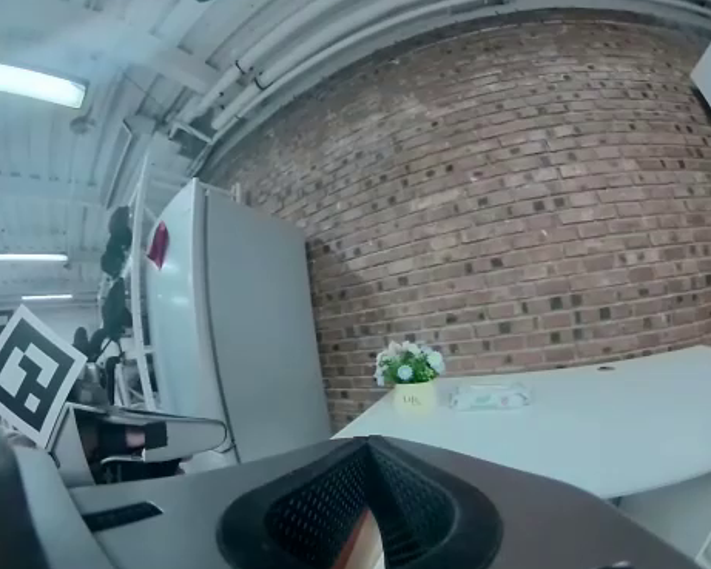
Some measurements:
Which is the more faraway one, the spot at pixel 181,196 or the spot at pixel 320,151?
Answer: the spot at pixel 320,151
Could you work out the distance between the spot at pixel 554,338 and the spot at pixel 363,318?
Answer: Straight line: 75.0 cm.
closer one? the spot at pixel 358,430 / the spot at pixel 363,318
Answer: Looks like the spot at pixel 358,430.
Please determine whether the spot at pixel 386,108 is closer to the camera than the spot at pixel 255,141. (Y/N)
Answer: Y
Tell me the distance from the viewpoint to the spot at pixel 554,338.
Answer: 62.6 cm, roughly.
